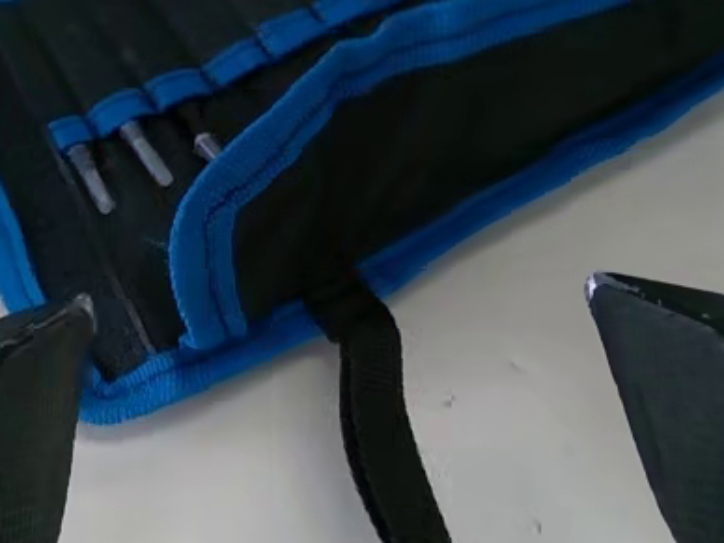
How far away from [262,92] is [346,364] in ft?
0.263

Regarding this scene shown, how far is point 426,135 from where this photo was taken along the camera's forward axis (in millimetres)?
156

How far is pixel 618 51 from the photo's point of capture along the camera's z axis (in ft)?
0.552

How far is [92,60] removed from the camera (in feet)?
0.655

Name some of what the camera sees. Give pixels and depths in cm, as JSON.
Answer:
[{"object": "black strap", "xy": [385, 428], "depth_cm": 14.8}, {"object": "tool roll", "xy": [422, 135], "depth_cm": 15.5}]

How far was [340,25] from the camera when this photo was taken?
202 millimetres

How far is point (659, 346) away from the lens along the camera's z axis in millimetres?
90

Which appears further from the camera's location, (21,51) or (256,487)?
(21,51)

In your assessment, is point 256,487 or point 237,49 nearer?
point 256,487

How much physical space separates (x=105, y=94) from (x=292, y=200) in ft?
0.264

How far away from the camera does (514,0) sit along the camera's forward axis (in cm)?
15.1

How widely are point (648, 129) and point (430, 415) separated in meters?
0.093

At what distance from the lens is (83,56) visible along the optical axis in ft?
0.658

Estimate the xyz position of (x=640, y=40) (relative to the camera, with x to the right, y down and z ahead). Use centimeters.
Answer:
(6.2, -5.2, 16.9)

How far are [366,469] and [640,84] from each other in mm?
108

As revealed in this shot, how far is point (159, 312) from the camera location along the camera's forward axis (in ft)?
0.525

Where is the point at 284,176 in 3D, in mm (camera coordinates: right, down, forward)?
(-15, -19, 143)
